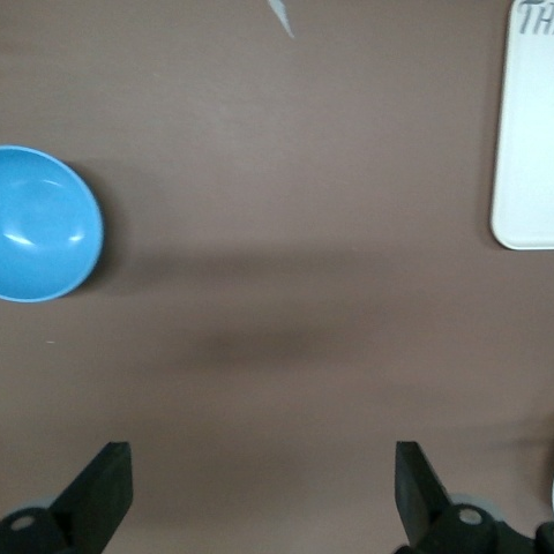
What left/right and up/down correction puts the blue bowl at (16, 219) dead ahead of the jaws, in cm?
left 25.1 cm and up 9.8 cm
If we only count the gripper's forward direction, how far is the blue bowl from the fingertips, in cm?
26.3 cm
